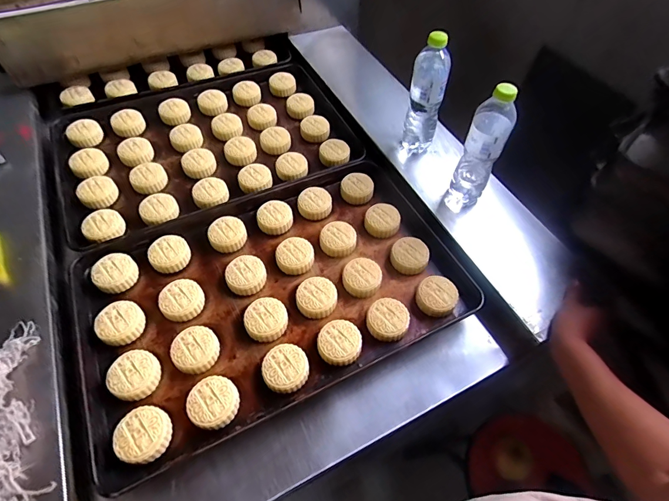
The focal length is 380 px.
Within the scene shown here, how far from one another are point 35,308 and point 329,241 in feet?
1.53

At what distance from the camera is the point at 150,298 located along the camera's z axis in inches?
25.33

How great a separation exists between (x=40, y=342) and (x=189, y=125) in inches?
20.11

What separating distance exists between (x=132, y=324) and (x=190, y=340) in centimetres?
10.0

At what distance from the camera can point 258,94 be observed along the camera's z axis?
0.94 meters

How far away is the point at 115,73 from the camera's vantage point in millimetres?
976

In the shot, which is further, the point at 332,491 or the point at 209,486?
the point at 332,491

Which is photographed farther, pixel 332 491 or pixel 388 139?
pixel 332 491

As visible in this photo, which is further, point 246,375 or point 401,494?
point 401,494

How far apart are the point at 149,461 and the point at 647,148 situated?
2.901 ft

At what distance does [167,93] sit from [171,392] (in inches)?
27.12

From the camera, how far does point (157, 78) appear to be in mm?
955

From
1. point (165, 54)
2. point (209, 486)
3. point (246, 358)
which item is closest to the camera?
point (209, 486)

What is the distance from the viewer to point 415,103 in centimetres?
70.7

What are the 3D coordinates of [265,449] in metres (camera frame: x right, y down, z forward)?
(-0.095, 0.278, 0.529)

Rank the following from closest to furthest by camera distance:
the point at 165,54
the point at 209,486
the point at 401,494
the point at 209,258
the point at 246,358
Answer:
the point at 209,486
the point at 246,358
the point at 209,258
the point at 165,54
the point at 401,494

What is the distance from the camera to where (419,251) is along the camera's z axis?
0.66 m

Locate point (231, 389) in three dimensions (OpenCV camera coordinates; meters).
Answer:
(-0.144, 0.195, 0.534)

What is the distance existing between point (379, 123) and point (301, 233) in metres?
0.42

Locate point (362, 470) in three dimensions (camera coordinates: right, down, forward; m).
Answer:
(0.092, 0.730, 1.245)

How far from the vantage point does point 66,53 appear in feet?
2.83

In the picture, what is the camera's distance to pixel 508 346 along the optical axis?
0.61 meters

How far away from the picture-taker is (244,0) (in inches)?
36.12
